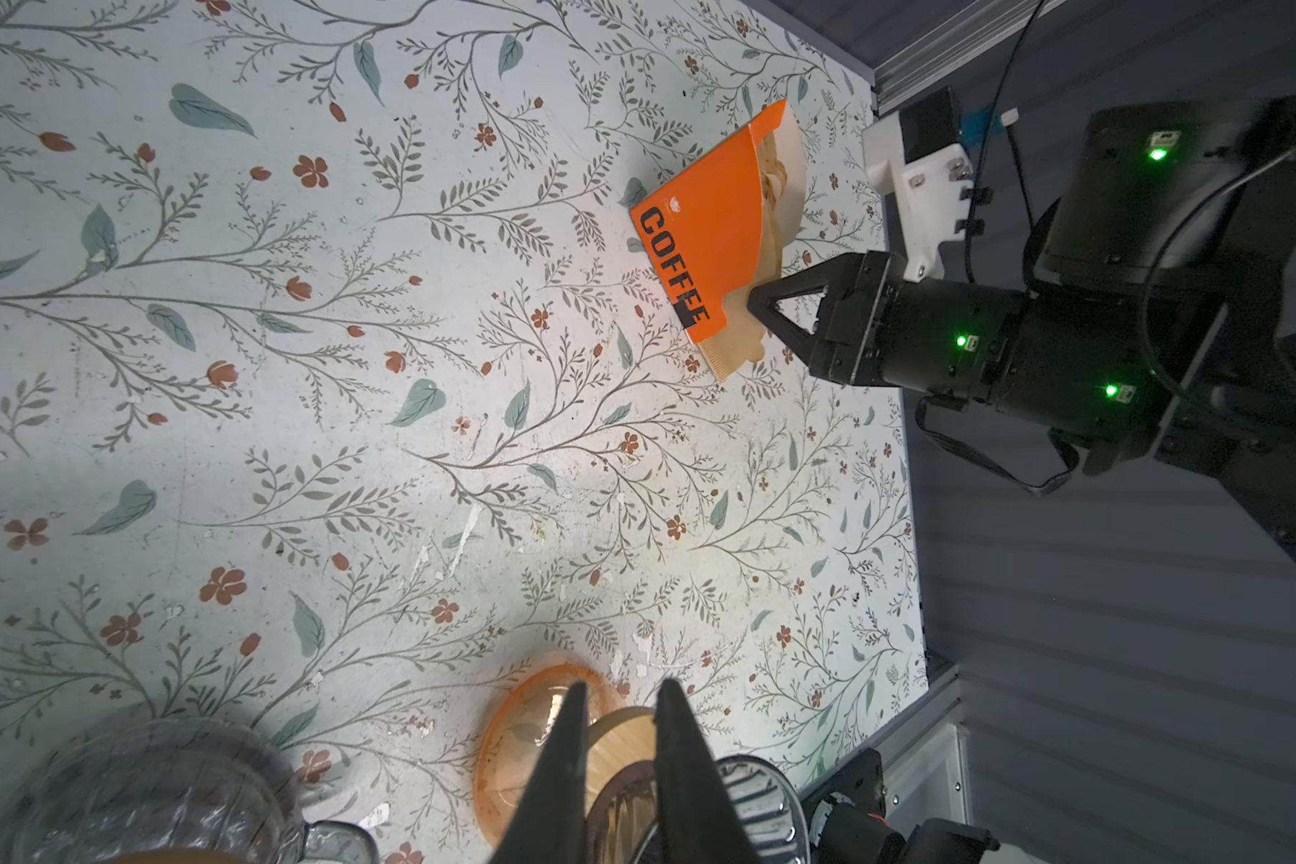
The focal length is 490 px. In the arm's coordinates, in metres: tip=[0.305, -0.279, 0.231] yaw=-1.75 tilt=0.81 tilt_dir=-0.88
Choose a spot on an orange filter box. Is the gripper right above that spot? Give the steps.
Orange filter box: at (707, 225)
Going straight down, the gripper lands at: (396, 572)
Offset right in the picture ≈ 0.172 m
Offset up in the picture ≈ 0.211 m
Picture right, in the arm's axes = (cos(yaw), sin(yaw)) = (cos(-1.75), sin(-1.75)) = (-0.178, -0.984)
Picture up, in the arm's axes = (-sin(yaw), cos(yaw)) = (0.984, -0.178)
Move = offset right × picture right + offset up × picture up = 0.172 × (-0.178, -0.984) + 0.211 × (0.984, -0.178) = (0.177, -0.207) m
Target = tip + move = (0.305, -0.279) + (0.177, -0.207) = (0.482, -0.486) m
Distance to move = √(0.177² + (-0.207)²) = 0.272 m
Lined up (within 0.02 m)? 0.272 ≥ 0.02, so no
